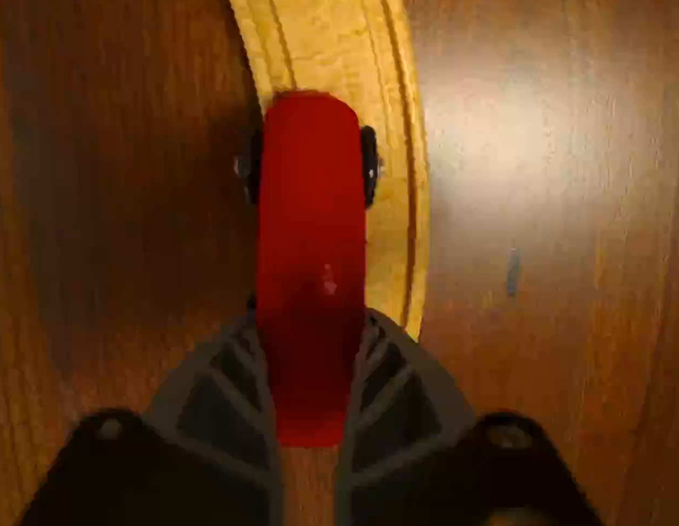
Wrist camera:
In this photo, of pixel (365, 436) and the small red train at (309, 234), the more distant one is the small red train at (309, 234).
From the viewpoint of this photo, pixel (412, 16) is 0.131 m away.
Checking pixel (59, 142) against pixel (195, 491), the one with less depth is pixel (195, 491).
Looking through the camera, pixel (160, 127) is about 0.136 m away.
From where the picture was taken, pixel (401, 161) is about 0.133 m away.
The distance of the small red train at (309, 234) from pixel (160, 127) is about 0.059 m.
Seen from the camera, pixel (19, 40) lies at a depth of 0.125 m.
